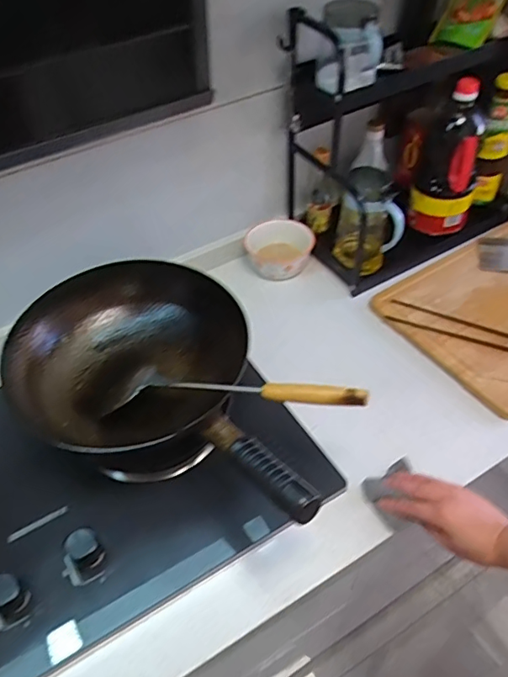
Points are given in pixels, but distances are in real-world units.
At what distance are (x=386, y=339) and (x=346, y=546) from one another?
359 millimetres

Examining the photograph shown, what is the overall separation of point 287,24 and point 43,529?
0.76m

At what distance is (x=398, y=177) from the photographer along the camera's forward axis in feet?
3.44

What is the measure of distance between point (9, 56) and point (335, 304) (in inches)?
34.37

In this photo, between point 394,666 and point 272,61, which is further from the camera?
point 394,666

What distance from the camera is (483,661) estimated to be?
124.2 centimetres

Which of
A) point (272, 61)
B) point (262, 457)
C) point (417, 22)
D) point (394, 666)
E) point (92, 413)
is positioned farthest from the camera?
point (394, 666)

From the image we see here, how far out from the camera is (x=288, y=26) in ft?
2.46

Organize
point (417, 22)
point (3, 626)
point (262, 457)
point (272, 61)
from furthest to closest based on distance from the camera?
point (417, 22) → point (272, 61) → point (3, 626) → point (262, 457)

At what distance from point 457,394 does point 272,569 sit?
382 mm

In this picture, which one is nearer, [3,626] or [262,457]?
[262,457]

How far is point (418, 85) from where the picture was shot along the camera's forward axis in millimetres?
932

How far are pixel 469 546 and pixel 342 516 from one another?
156 millimetres

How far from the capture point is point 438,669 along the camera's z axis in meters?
1.25

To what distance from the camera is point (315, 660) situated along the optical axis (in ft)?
3.98

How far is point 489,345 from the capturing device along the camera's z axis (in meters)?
0.82

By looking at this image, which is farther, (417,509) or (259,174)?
(259,174)

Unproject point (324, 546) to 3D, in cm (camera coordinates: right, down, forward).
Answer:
(8.9, 26.4, 64.8)

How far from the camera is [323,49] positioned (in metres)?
0.77

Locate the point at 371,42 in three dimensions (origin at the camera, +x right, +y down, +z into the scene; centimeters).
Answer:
(16.0, -40.3, 72.6)

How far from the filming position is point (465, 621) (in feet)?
4.14

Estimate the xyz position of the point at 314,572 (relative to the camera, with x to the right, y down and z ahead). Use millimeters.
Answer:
(74, 286, 623)

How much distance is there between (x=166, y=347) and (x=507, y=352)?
52.5 cm
